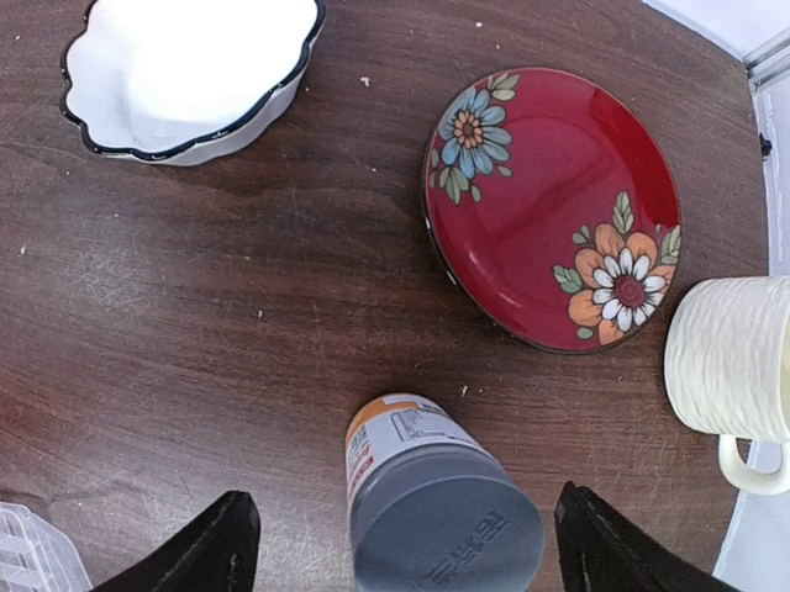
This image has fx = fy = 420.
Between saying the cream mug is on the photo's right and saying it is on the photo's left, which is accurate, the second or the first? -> The first
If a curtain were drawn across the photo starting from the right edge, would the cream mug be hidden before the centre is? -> Yes
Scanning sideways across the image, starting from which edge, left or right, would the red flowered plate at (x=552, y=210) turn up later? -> Left
